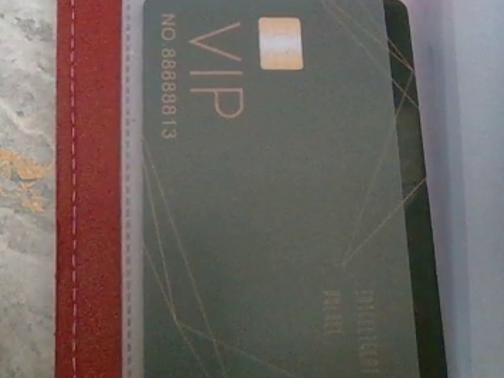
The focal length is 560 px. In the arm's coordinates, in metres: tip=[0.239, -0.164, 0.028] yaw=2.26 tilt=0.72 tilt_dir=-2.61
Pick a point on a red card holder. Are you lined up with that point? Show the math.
Red card holder: at (90, 225)
Where the gripper would land, going straight down: (250, 344)
Error right in the image ≈ -0.030 m
Error up in the image ≈ 0.021 m
Image right, in the arm's axes = (cos(yaw), sin(yaw)) = (cos(2.26), sin(2.26)) = (-0.636, 0.772)
Image up, in the arm's axes = (-sin(yaw), cos(yaw)) = (-0.772, -0.636)
Move = error right · image right + error up · image up = -0.030 · (-0.636, 0.772) + 0.021 · (-0.772, -0.636) = (0.003, -0.037) m
New position = tip + move = (0.239, -0.164) + (0.003, -0.037) = (0.242, -0.201) m
Length of the move = √(0.003² + (-0.037)²) = 0.037 m
Lined up (within 0.02 m)? 0.037 ≥ 0.02, so no
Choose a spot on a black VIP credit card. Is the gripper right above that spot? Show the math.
Black VIP credit card: at (280, 239)
Where the gripper would land, going straight down: (250, 344)
Error right in the image ≈ 0.006 m
Error up in the image ≈ 0.018 m
Image right, in the arm's axes = (cos(yaw), sin(yaw)) = (cos(2.26), sin(2.26)) = (-0.636, 0.772)
Image up, in the arm's axes = (-sin(yaw), cos(yaw)) = (-0.772, -0.636)
Move = error right · image right + error up · image up = 0.006 · (-0.636, 0.772) + 0.018 · (-0.772, -0.636) = (-0.018, -0.007) m
New position = tip + move = (0.239, -0.164) + (-0.018, -0.007) = (0.221, -0.171) m
Length of the move = √((-0.018)² + (-0.007)²) = 0.019 m
Lined up (within 0.02 m)? 0.019 < 0.02, so yes
